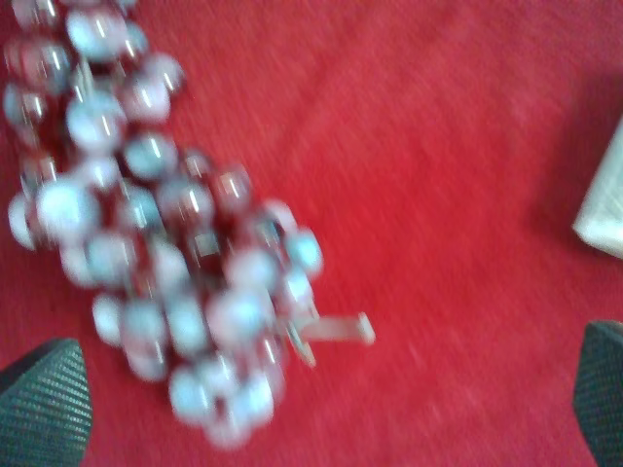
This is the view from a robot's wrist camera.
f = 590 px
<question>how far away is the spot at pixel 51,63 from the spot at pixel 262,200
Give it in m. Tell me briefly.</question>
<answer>distance from the spot at pixel 262,200 to the spot at pixel 51,63 is roughly 0.092 metres</answer>
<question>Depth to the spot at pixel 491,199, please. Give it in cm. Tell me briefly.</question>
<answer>Along the camera's viewing axis, the spot at pixel 491,199 is 26.1 centimetres out.</answer>
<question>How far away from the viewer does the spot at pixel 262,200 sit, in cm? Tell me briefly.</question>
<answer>The camera sees the spot at pixel 262,200 at a depth of 24.7 centimetres.</answer>
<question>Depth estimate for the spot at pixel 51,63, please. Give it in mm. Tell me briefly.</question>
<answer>From the lens, the spot at pixel 51,63 is about 194 millimetres away.</answer>
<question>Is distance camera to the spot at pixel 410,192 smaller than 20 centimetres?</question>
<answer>nope</answer>
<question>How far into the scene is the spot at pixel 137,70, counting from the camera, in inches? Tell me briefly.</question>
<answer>The camera sees the spot at pixel 137,70 at a depth of 8.1 inches.</answer>
